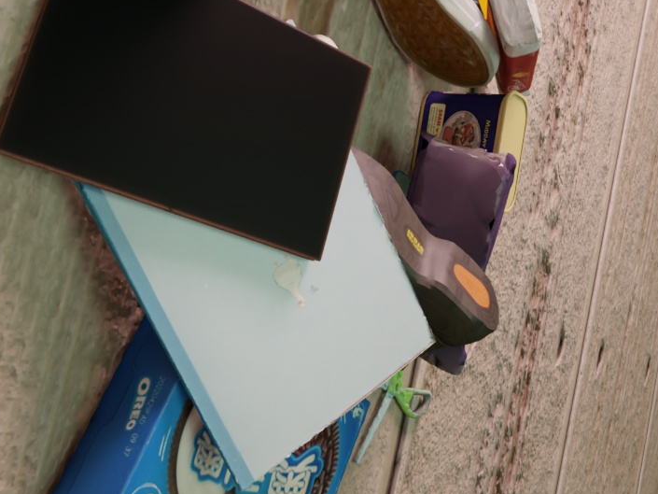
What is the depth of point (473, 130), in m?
0.816
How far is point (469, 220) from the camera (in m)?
0.738
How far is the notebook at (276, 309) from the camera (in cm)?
55.5
